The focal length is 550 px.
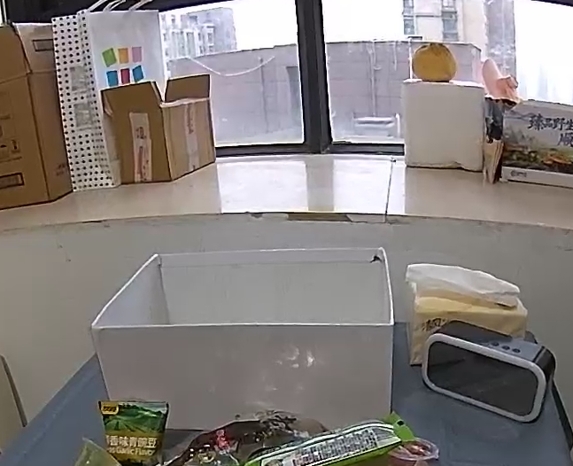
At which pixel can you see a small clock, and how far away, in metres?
(491,368), 0.507 metres

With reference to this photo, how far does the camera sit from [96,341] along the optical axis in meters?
0.494

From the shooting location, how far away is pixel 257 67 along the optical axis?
51.69 inches

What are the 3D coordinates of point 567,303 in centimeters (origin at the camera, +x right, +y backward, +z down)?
(41.6, -73.1, 8.0)

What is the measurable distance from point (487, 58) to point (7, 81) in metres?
0.991

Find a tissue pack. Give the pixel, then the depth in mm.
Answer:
[464,304], 585 mm

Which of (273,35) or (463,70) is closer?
(463,70)

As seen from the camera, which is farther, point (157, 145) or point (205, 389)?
point (157, 145)

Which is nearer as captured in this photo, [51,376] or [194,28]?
[51,376]

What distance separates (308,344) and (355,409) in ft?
0.268

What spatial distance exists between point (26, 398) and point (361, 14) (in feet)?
3.743

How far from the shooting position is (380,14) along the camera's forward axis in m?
1.217

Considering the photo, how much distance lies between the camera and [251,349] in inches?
18.76

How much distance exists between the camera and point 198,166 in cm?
120.0

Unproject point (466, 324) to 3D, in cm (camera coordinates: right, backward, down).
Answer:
(19.3, -55.9, 9.1)

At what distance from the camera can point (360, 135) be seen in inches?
51.95

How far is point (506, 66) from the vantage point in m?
1.192

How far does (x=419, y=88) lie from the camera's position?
105.1cm

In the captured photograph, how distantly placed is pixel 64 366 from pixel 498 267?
79.0 cm
